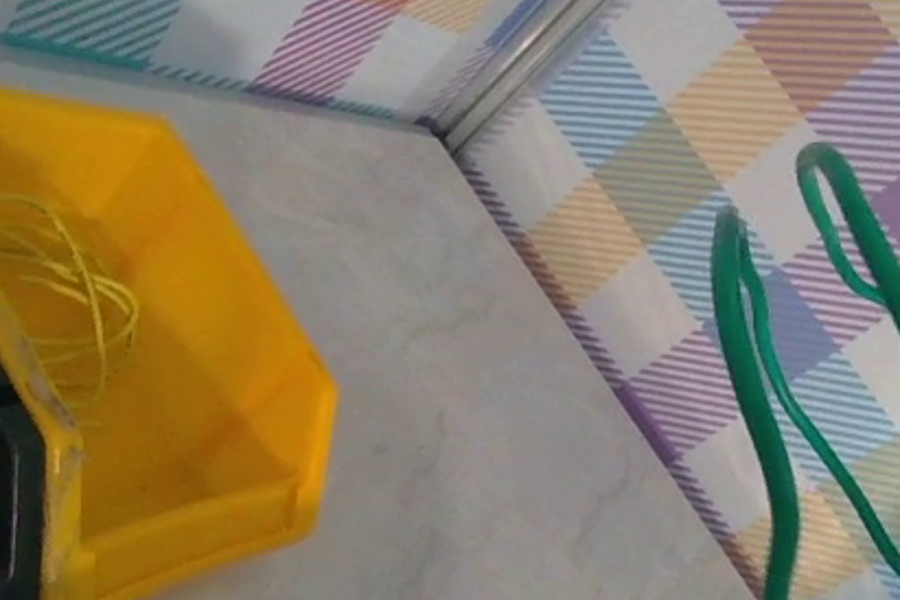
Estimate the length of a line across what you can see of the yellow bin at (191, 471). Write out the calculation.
Actual size ≈ 18.1 cm
Edges: (51, 99), (207, 568)
Size in pixels = √((207 - 51)² + (568 - 99)²) = 494 px
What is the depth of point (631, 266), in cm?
80.0
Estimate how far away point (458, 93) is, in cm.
79.3
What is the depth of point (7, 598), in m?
0.240
